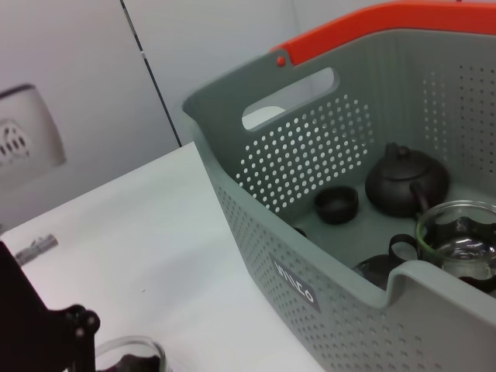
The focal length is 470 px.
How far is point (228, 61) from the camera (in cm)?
83.3
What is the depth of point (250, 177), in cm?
46.5
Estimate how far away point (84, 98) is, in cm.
77.2
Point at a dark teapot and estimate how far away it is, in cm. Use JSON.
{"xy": [407, 182], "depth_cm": 46.6}
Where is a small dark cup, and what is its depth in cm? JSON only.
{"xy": [335, 203], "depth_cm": 50.9}
